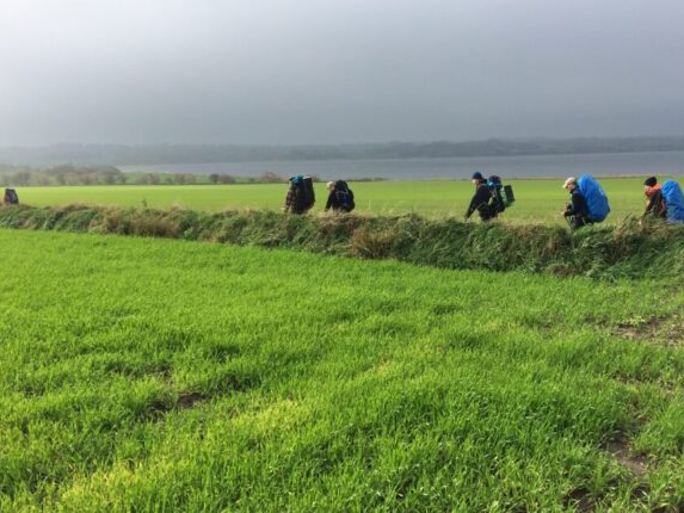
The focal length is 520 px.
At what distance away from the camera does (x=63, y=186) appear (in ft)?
265

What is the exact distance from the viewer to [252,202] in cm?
3704

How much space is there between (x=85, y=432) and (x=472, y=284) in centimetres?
591

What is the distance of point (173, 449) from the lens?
126 inches

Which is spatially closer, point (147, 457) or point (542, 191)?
point (147, 457)

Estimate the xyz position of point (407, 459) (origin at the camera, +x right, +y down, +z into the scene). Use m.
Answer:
(0.37, 1.15, 2.94)

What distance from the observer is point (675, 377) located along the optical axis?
4205 mm

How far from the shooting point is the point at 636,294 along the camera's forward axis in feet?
23.5

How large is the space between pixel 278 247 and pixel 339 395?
9053mm

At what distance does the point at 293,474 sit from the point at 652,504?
1889 mm

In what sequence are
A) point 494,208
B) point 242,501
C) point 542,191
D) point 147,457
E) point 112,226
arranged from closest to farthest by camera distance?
point 242,501 → point 147,457 → point 494,208 → point 112,226 → point 542,191

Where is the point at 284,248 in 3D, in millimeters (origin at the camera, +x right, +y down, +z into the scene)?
(-1344, -182, 12440)

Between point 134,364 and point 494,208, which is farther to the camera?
point 494,208

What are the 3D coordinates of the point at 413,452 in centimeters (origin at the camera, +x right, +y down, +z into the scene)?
(42, 114, 301)

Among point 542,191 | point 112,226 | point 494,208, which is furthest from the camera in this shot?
point 542,191

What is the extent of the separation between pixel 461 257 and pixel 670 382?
20.2ft

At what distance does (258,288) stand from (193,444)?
15.7 ft

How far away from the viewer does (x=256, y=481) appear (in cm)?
283

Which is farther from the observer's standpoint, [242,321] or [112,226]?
[112,226]

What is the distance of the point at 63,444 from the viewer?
3303 mm

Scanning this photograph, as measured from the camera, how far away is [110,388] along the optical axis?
13.5 feet

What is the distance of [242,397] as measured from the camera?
12.9ft

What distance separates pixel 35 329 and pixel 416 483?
15.4 ft
